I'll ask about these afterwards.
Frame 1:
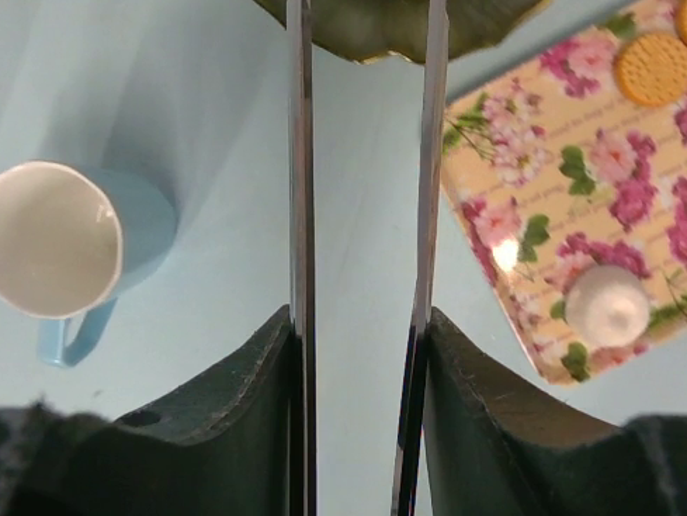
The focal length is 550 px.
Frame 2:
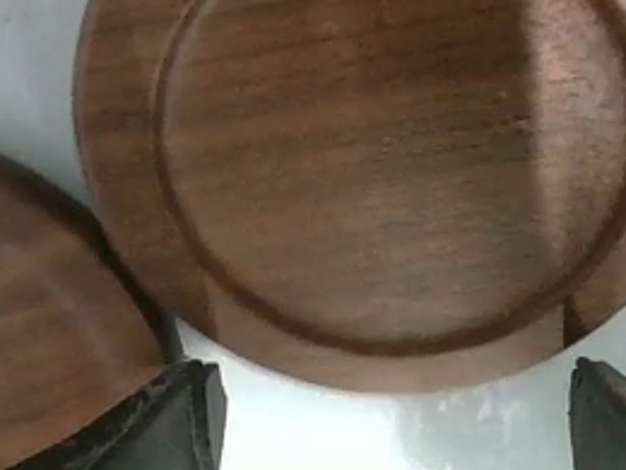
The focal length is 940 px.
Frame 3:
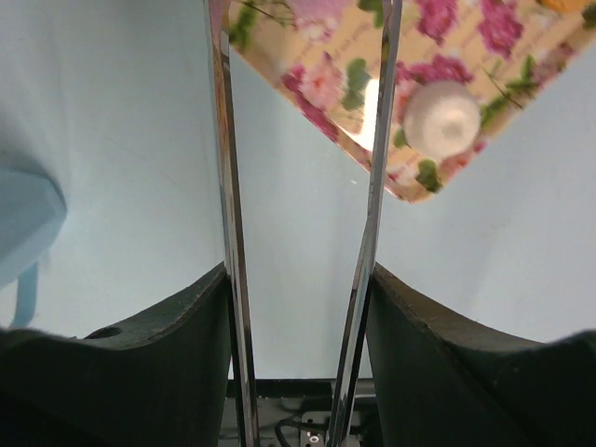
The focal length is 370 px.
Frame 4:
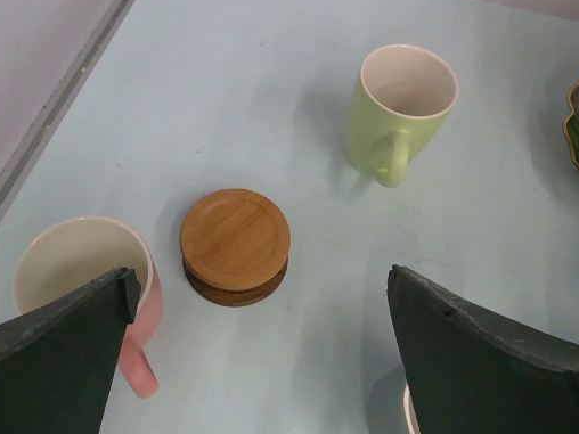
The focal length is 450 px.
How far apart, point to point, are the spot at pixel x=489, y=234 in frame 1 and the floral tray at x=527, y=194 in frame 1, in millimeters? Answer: 37 millimeters
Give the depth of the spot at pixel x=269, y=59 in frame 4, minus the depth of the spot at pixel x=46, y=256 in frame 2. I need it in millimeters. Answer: 357 millimeters
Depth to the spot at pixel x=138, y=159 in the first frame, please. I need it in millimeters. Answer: 392 millimeters
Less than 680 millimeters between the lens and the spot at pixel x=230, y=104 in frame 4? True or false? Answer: true
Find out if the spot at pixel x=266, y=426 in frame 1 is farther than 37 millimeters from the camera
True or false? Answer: true
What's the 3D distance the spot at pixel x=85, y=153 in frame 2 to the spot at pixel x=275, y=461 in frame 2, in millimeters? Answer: 73 millimeters
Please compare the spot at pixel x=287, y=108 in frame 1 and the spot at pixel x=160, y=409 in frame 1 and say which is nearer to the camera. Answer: the spot at pixel x=160, y=409 in frame 1
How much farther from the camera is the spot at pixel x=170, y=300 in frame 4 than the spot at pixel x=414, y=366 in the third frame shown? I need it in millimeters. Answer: 286 millimeters
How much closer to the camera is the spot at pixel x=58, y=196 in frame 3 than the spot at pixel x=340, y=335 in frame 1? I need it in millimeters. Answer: 109 millimeters
